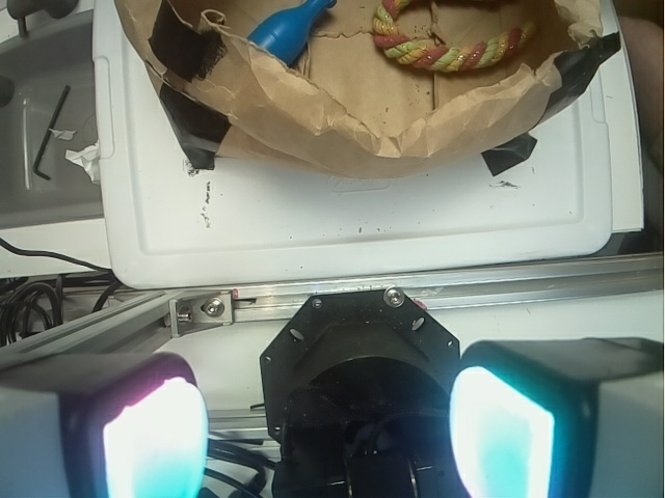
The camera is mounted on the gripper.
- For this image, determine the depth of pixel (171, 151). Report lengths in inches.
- Looks like 11.8 in.
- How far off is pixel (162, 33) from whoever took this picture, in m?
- Its depth is about 0.154 m.
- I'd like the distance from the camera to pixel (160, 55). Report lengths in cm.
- Depth: 16.3 cm.
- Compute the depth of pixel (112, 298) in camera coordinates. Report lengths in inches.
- Roughly 12.3 in from the viewpoint.
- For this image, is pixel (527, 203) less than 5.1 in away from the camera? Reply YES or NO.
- NO
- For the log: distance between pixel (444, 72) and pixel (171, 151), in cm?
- Estimated: 24.2 cm.
